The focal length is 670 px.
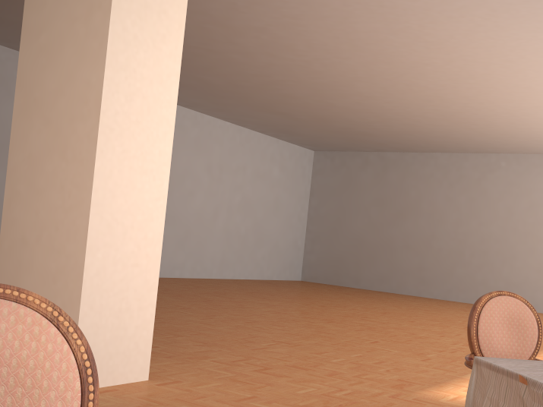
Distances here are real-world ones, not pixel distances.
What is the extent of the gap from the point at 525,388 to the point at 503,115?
38.1 feet

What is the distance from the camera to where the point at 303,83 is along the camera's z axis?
12422 mm

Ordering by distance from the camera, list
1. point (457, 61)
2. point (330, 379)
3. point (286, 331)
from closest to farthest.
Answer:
point (330, 379) → point (286, 331) → point (457, 61)

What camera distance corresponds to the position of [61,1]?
4.63 m

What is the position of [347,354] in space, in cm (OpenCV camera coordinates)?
(77, 154, 676)

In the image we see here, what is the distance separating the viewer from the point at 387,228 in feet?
62.5

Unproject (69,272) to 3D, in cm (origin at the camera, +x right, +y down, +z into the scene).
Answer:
(-127, 44, 431)

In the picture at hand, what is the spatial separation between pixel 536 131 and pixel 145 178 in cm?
1167

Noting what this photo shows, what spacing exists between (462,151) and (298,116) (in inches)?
197

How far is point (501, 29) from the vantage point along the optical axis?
8408mm

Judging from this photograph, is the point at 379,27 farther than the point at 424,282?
No

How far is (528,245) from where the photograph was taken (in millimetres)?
16753

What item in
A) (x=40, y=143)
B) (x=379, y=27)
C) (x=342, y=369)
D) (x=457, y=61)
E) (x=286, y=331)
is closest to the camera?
(x=40, y=143)

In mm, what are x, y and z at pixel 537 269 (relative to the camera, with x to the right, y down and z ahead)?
(6693, 1646, 16561)

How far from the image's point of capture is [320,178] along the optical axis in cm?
2052

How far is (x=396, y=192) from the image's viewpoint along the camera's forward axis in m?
19.0

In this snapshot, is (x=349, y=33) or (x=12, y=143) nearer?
(x=12, y=143)

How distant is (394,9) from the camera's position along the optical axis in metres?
8.19

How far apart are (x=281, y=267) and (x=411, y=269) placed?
3776 millimetres

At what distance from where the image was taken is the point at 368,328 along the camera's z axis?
30.5 feet

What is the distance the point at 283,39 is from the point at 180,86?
4400mm

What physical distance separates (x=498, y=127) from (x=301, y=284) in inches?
279

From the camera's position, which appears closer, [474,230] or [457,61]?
[457,61]
